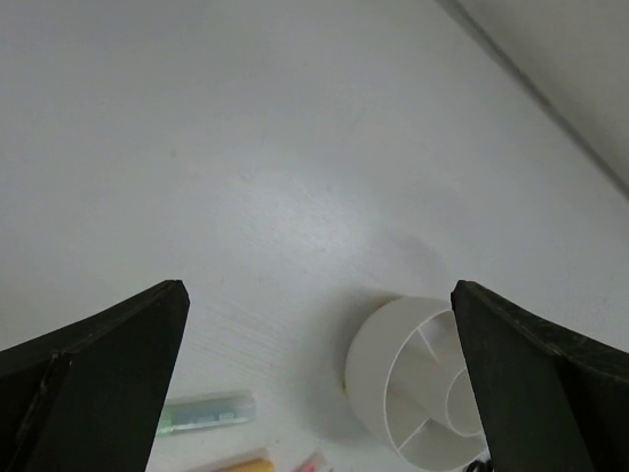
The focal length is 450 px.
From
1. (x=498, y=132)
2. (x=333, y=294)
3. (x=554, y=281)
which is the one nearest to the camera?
(x=333, y=294)

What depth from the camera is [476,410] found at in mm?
379

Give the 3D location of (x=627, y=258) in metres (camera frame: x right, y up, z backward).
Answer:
(0.455, -0.033, -0.622)

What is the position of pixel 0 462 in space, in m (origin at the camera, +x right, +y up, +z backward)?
(-0.049, -0.035, -0.071)

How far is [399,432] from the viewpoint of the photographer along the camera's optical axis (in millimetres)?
374

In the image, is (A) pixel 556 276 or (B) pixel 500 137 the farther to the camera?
(A) pixel 556 276

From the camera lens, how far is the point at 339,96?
43.4cm

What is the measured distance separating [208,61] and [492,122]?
32.4 cm

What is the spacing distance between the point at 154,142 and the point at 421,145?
0.265m

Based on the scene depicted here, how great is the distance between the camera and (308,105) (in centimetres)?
42.2

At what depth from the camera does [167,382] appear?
0.136 m

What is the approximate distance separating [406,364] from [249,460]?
0.169m

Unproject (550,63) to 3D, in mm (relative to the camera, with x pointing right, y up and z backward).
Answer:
(277, 202, -508)

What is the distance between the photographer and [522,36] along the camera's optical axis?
494 millimetres

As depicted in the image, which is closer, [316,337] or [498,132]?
[316,337]

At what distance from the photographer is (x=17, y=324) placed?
33.8 cm

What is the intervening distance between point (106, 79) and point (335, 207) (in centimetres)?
22.0

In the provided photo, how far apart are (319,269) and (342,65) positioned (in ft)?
0.651

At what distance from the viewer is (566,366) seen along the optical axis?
0.251 ft

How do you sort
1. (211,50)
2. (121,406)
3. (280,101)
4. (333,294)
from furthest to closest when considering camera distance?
(333,294), (280,101), (211,50), (121,406)

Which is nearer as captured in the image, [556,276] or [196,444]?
[196,444]

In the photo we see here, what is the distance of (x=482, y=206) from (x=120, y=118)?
382 mm

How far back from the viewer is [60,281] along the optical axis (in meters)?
0.347
